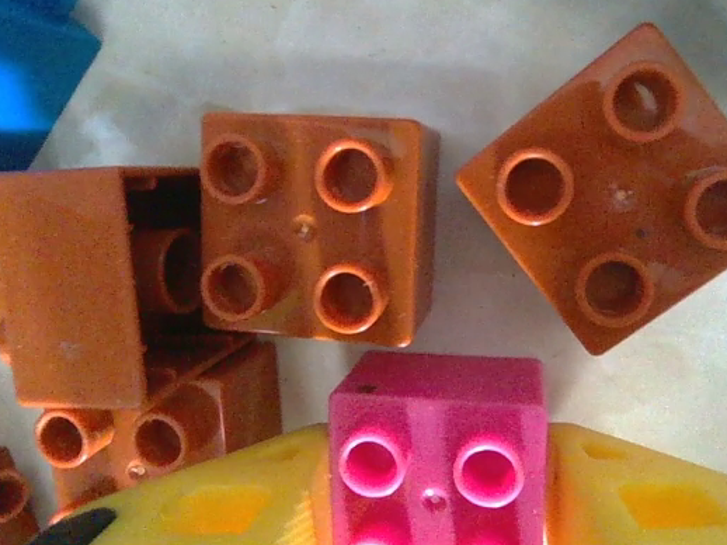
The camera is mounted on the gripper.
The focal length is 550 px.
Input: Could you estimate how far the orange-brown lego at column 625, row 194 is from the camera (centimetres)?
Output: 6.9
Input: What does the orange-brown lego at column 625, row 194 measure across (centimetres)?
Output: 3.0
